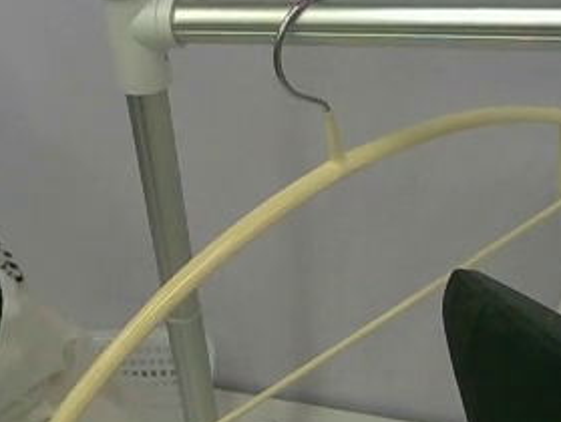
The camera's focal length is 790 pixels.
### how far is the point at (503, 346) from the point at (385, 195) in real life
My estimate is 53.7 cm.

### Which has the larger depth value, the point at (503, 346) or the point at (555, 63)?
The farther one is the point at (555, 63).

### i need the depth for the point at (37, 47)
Roughly 67.2 cm.

